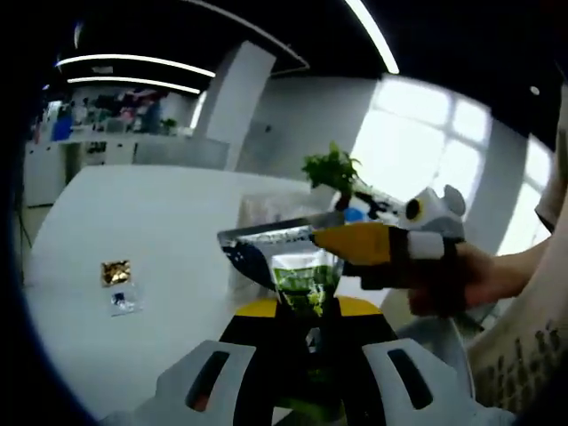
[request] Is the camera closer to the translucent bag seen at (x=267, y=208) than to the potted plant seen at (x=332, y=167)?
[1] No
[2] Yes
[reply] [2] Yes
[request] Is the camera closer to the white table seen at (x=159, y=221) than to the green sachet seen at (x=304, y=277)?
[1] Yes
[2] No
[reply] [2] No
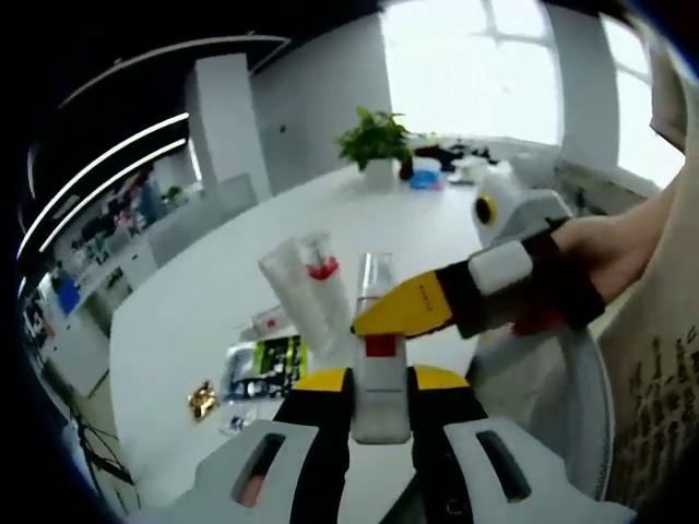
[request] Is the camera closer to the red-collared pump bottle seen at (x=324, y=286) than to the table seen at (x=208, y=295)?
[1] No
[2] Yes
[reply] [2] Yes
[request] Is the camera closer to the white tube seen at (x=293, y=295) than to the point at (x=336, y=117)?
[1] Yes
[2] No
[reply] [1] Yes
